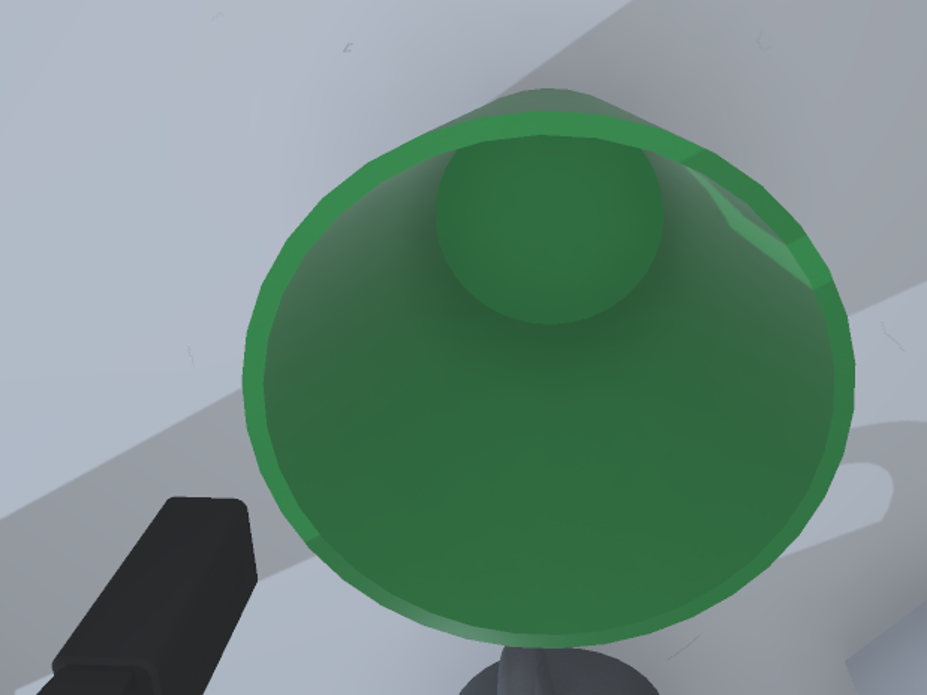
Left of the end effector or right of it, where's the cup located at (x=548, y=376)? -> left
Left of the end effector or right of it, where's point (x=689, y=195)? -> right
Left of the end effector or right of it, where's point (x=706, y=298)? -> right
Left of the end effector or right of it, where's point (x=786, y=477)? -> right
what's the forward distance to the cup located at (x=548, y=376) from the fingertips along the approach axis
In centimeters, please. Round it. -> 9 centimeters
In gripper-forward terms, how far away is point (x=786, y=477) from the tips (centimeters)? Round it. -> 3 centimeters
